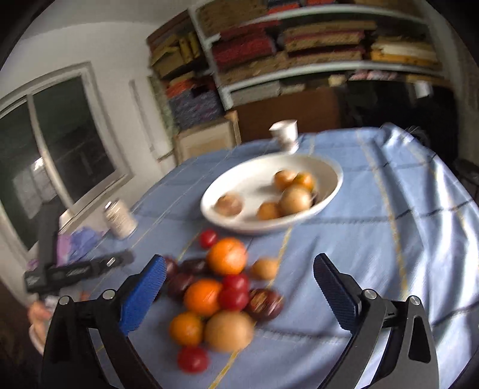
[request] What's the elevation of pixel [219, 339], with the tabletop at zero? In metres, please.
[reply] 0.027m
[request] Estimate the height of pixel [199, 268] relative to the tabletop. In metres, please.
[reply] 0.026m
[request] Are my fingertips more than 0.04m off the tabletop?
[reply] yes
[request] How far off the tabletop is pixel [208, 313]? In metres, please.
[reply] 0.027m
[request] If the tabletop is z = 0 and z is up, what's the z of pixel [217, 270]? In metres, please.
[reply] 0.028m
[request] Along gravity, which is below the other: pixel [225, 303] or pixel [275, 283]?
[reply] pixel [275, 283]
